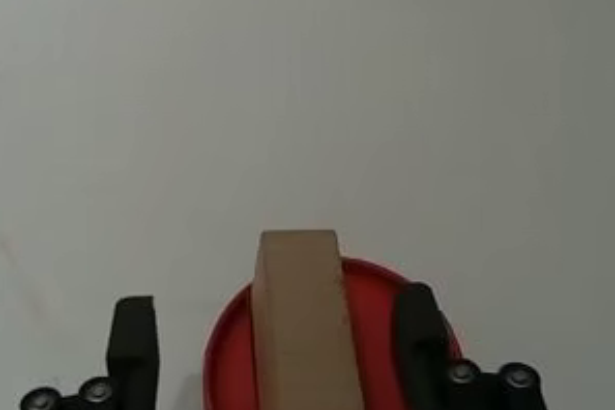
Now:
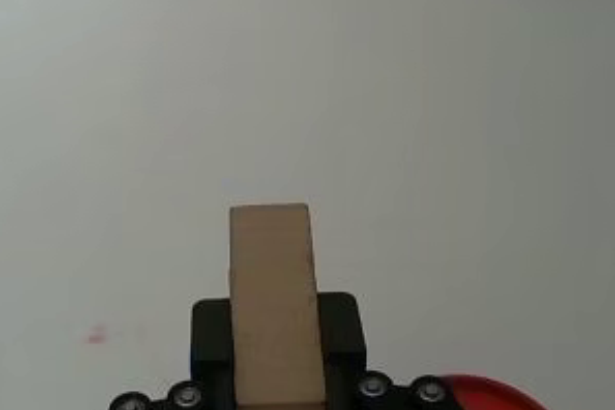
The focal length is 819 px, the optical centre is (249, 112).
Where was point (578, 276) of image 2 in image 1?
[476, 157]
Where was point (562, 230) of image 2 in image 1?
[460, 112]
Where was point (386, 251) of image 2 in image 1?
[271, 144]
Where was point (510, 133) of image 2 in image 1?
[406, 15]
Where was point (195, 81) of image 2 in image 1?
out of view
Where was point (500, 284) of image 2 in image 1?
[393, 171]
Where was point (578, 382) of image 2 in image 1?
[475, 266]
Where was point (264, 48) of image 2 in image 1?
out of view
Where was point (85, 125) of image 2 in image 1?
out of view
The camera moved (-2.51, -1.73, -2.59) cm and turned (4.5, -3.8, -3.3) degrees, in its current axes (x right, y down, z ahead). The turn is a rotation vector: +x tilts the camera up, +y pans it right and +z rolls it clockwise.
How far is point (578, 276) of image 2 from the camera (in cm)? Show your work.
Same point in image 1: (476, 157)
Lens distortion: small
With the camera's turn undone = (476, 157) rotated by (-4.5, 3.8, 3.3) degrees = (533, 239)
Shift in x = 533 − 578 = -45 px
Pixels from centre = 533 − 249 = 284 px
Depth = (focal length × move right − pixels from centre × move ahead) ÷ shift = (819 × (-2.51) − 284 × (-2.59)) ÷ (-45) = (-2055.69 − (-735.56)) ÷ (-45) = -1320.13 ÷ (-45) = 29.3 cm
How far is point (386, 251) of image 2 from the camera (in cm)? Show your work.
Same point in image 1: (271, 144)
Lens distortion: small
With the camera's turn undone = (271, 144) rotated by (-4.5, 3.8, 3.3) degrees = (322, 212)
Shift in x = 322 − 386 = -64 px
Pixels from centre = 322 − 249 = 73 px
Depth = (focal length × move right − pixels from centre × move ahead) ÷ shift = (819 × (-2.51) − 73 × (-2.59)) ÷ (-64) = (-2055.69 − (-189.07)) ÷ (-64) = -1866.62 ÷ (-64) = 29.2 cm
